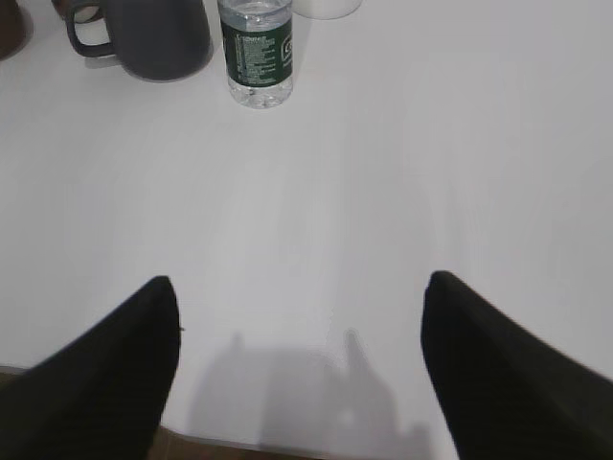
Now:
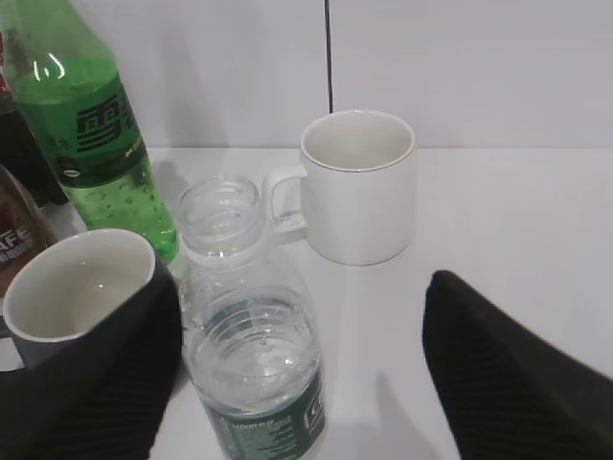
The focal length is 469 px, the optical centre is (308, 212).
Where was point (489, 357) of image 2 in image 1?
on the gripper
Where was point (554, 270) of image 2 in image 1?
[449, 27]
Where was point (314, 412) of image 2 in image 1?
[286, 51]
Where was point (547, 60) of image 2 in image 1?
out of view
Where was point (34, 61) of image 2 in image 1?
out of view
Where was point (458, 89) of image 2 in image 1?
out of view
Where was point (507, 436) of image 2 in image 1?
on the gripper
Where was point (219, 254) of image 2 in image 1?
out of view
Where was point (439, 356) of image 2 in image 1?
on the gripper
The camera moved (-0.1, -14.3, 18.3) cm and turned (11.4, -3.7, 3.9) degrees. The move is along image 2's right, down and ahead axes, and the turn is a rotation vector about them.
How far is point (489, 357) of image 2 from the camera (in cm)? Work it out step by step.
In image 1: it moves with the camera, so can't triangulate
Estimated depth: about 8.3 cm
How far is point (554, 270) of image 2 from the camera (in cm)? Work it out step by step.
In image 1: (449, 27)
Lens distortion: small
With the camera's turn undone = (449, 27) rotated by (-11.4, 3.7, -3.9) degrees = (464, 116)
Parallax in y = 116 - 270 = -154 px
Pixels from centre = 116 - 212 = -96 px
Depth = (focal length * move down - pixels from centre * move ahead) / parallax = (469 * (-14.3) - (-96) * 18.3) / (-154) = (-6706.7 - (-1756.8)) / (-154) = -4949.9 / (-154) = 32.1 cm
